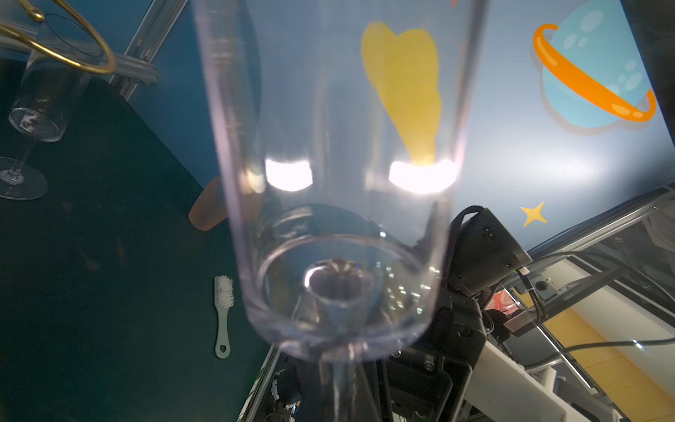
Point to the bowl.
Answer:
[339,183]

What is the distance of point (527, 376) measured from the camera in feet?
0.485

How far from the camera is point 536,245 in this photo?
0.621 meters

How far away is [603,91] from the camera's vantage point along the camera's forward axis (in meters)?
0.490

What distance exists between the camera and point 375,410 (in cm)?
7.0

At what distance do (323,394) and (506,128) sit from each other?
0.662 meters

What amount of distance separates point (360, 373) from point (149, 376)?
0.421 metres

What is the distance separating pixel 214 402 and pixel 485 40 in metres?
0.811

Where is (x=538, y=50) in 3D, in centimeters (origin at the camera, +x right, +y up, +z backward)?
(41.7, 34.0, -48.0)

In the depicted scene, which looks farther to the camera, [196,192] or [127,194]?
[196,192]

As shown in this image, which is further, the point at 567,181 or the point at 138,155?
the point at 567,181

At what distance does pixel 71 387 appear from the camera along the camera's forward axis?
10.95 inches

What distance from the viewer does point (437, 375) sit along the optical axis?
15.0 cm

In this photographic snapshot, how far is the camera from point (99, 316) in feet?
1.085

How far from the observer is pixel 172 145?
64.1 cm

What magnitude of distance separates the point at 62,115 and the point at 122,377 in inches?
17.81

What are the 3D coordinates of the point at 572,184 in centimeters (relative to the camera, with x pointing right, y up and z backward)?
(56.5, 10.2, -55.8)

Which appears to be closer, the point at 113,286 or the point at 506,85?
the point at 113,286
